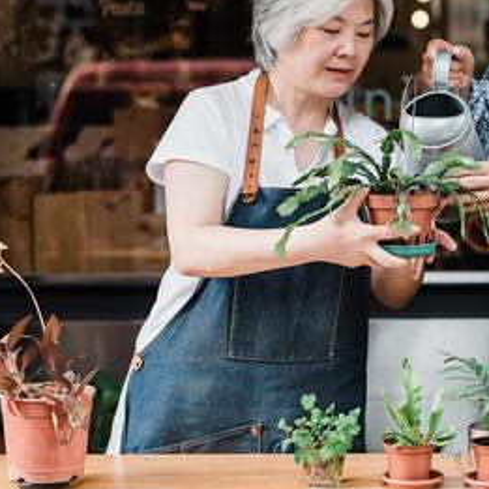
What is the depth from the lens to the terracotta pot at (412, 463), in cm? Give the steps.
Edges: (384, 453), (434, 453)
True size parallel to the image plane ≈ 7.9 cm
Size in pixels = 434 - 384 = 50 px
Focal length ≈ 1470 px
Distance from the camera = focal length · true size / size in pixels = 1470 · 7.9 / 50 = 232.3 cm
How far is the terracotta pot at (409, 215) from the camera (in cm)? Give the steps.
Edges: (365, 203), (441, 203)
True size parallel to the image plane ≈ 12.2 cm
Size in pixels = 441 - 365 = 76 px
Distance from the camera = focal length · true size / size in pixels = 1470 · 12.2 / 76 = 236.0 cm
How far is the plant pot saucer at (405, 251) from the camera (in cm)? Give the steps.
Edges: (380, 246), (437, 246)
True size parallel to the image plane ≈ 9.1 cm
Size in pixels = 437 - 380 = 57 px
Distance from the camera = focal length · true size / size in pixels = 1470 · 9.1 / 57 = 234.7 cm
